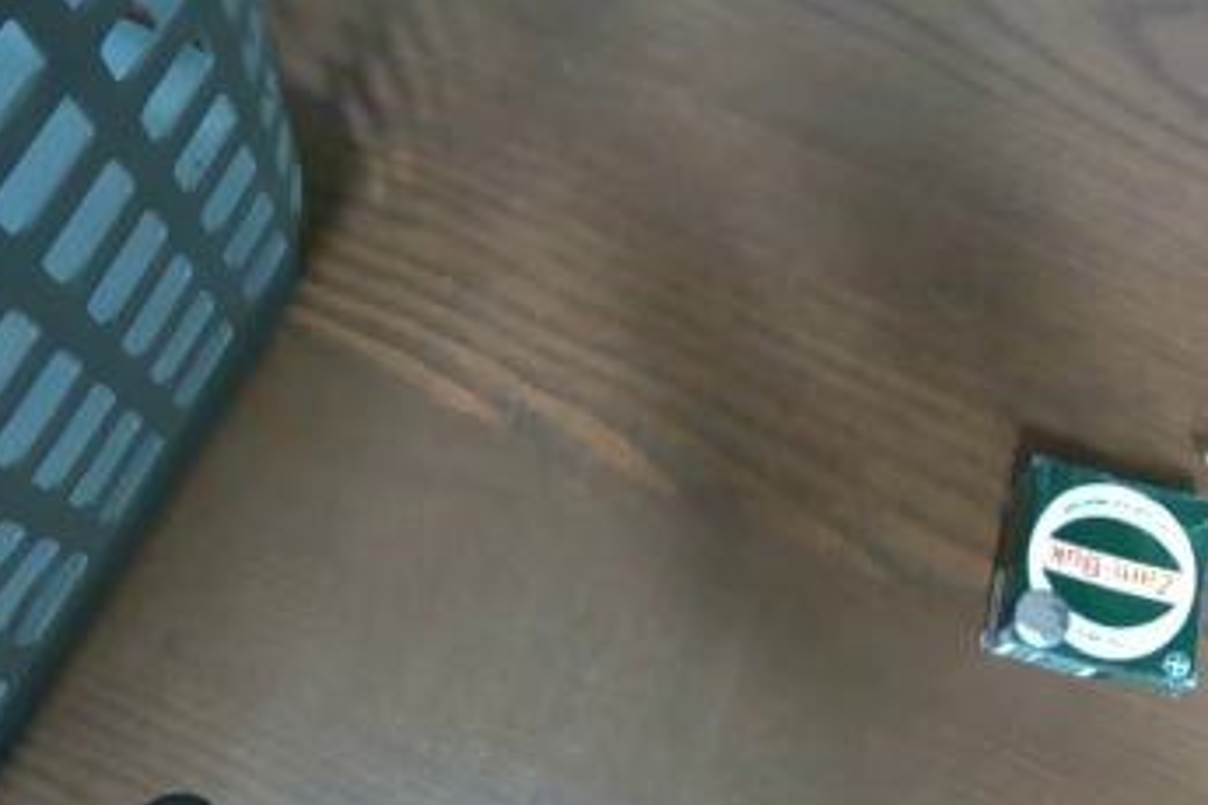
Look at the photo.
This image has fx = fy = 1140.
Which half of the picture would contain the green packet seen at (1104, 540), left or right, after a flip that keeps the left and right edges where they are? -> right
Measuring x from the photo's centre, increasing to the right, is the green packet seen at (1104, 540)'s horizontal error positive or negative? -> positive
